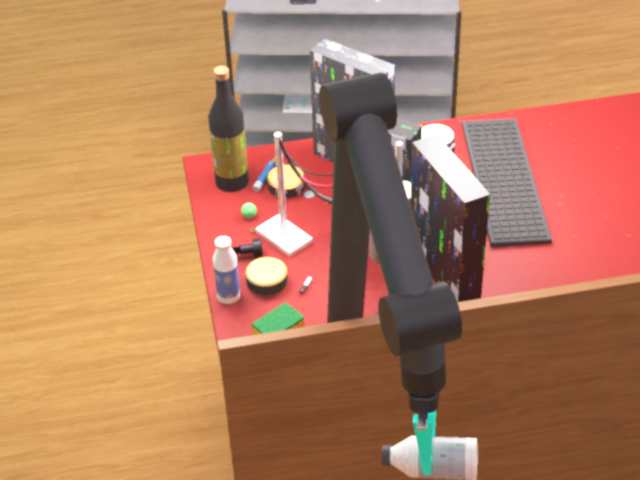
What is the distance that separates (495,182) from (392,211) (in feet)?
3.505

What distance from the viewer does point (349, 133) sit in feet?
5.638

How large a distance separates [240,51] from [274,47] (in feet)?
0.339

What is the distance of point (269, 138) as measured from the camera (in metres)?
4.047

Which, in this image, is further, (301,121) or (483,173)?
(301,121)

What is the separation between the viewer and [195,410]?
3.376 m

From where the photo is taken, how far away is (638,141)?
2.823 metres

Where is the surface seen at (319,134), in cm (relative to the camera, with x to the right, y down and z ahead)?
(-0.1, -24.0, 276.5)

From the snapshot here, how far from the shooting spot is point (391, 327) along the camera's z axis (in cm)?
164.1

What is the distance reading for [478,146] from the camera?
279.7cm

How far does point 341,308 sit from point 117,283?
1821 millimetres

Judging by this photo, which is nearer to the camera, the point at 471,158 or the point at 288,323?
the point at 288,323

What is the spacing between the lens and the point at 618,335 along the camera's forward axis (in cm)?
217.4

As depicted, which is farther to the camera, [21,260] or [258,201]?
[21,260]

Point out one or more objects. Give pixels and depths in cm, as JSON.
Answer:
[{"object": "box", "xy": [449, 217], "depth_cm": 232.5}, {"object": "marker", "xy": [264, 175], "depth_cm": 273.9}]

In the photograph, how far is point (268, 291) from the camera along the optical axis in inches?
96.88

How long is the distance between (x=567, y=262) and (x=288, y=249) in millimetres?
581

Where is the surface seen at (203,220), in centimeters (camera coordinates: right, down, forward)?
(-25.4, -4.3, 265.4)
